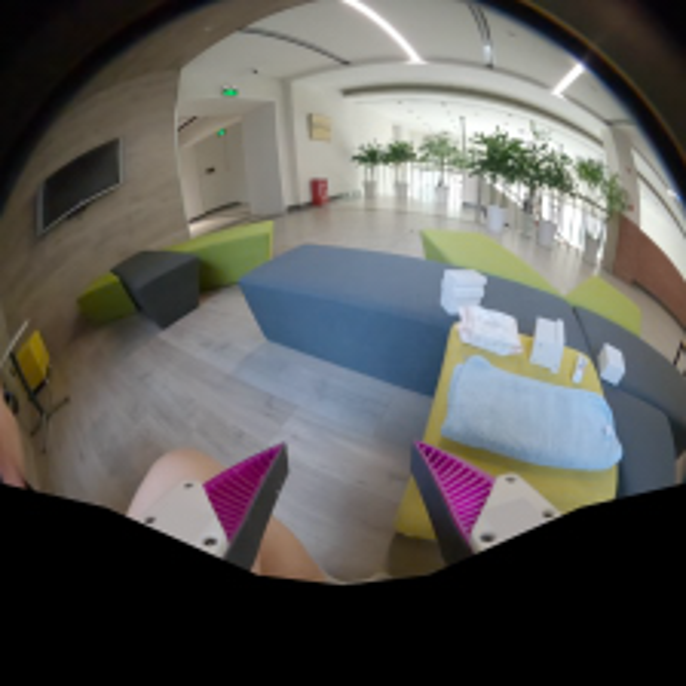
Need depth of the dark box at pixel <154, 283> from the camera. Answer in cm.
128.0
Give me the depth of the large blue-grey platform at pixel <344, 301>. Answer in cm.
83.9
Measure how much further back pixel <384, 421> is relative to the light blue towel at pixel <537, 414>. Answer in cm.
55.3
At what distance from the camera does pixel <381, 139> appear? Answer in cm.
559.1
